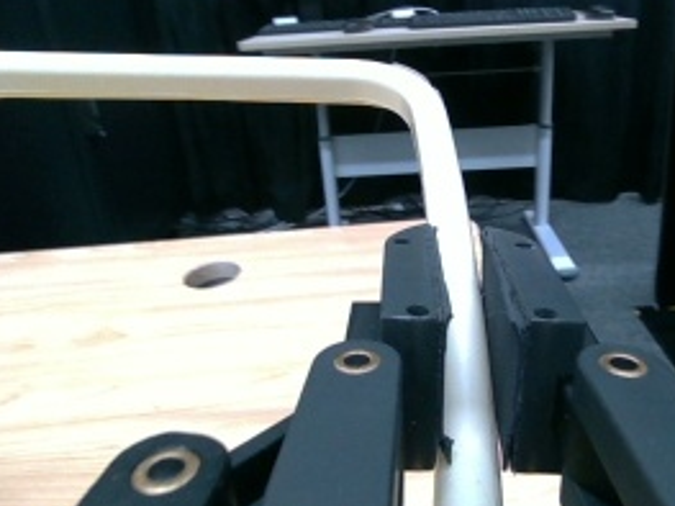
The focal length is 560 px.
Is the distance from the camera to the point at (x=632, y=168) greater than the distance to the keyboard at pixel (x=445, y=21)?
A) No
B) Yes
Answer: B
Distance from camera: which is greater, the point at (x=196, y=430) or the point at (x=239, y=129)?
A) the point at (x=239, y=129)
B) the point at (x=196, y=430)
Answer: A
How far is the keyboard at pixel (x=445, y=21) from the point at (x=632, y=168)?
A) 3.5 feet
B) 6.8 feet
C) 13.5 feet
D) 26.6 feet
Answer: A
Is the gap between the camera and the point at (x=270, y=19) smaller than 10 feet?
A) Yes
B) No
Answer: A
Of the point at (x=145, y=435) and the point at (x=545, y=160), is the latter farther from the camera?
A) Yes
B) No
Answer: A
